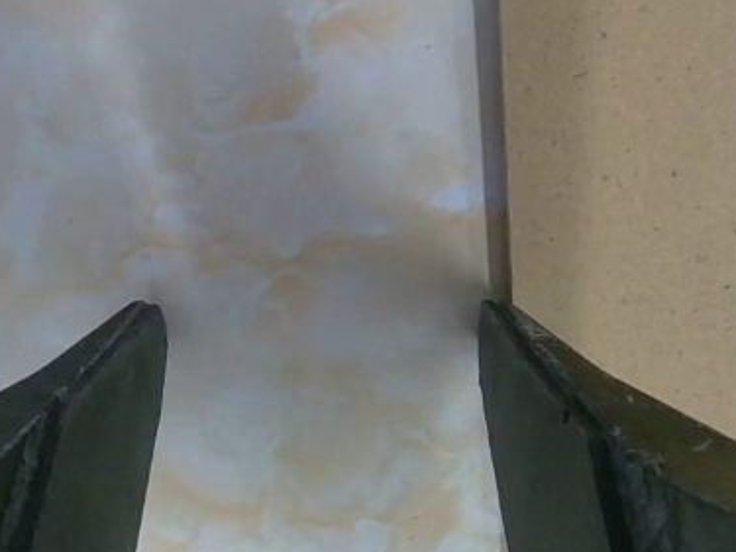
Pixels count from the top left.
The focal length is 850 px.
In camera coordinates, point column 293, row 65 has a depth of 5.2 inches.
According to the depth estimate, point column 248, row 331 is 6.0 inches from the camera.
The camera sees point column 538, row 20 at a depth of 5.1 inches.
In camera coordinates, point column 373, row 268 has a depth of 5.8 inches.
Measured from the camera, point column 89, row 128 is 5.4 inches away.
